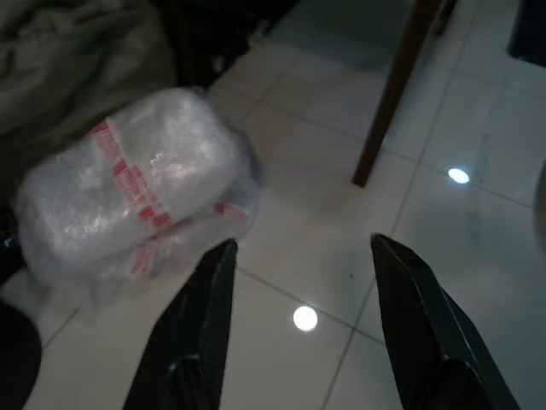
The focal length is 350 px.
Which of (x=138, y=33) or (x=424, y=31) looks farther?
(x=138, y=33)

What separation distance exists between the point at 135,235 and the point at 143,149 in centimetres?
16.2

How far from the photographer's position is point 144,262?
718 millimetres

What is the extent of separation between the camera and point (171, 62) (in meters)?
0.875

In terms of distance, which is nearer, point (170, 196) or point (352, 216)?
point (170, 196)

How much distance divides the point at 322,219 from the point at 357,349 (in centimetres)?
32.2

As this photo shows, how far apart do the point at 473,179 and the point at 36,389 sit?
1.163 metres

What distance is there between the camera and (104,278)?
712 millimetres

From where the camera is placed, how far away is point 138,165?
640 millimetres

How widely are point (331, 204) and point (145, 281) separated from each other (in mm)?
497

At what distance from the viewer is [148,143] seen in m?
0.652

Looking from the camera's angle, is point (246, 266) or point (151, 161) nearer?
point (151, 161)

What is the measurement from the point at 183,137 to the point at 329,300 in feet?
1.551

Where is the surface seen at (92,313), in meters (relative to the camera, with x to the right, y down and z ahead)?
(-0.405, 0.239, 0.765)

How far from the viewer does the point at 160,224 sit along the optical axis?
0.665 metres

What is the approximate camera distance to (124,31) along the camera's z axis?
2.374 feet

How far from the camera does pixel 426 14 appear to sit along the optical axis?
566mm

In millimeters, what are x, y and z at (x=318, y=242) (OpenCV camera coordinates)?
(104, 94, 867)

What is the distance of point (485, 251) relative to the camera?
34.08 inches

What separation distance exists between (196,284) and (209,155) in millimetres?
609

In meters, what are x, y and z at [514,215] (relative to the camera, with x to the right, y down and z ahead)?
(0.637, 0.031, 0.933)
